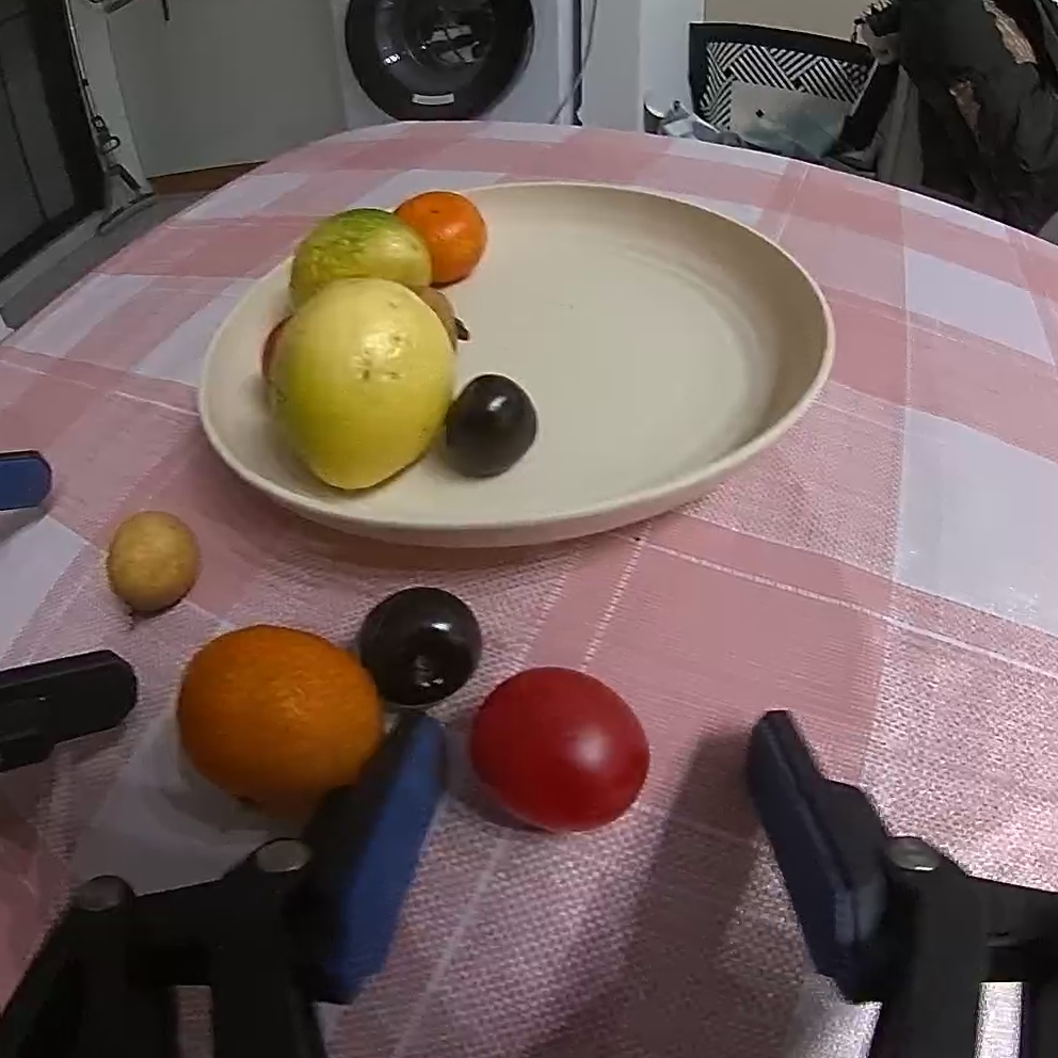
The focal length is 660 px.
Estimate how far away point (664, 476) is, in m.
0.17
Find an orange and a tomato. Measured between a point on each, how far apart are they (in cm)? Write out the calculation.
Orange: at (279, 718), depth ≈ 9.6 cm
Tomato: at (560, 760), depth ≈ 10.6 cm
Offset across the image ≈ 4.6 cm
Depth offset = 10.6 - 9.6 = 1.0 cm
Straight-line distance = √(offset across the image² + depth offset²) = √(4.6² + 1.0²) = 4.7 cm
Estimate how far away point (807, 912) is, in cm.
7.8
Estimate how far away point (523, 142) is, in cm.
39.6
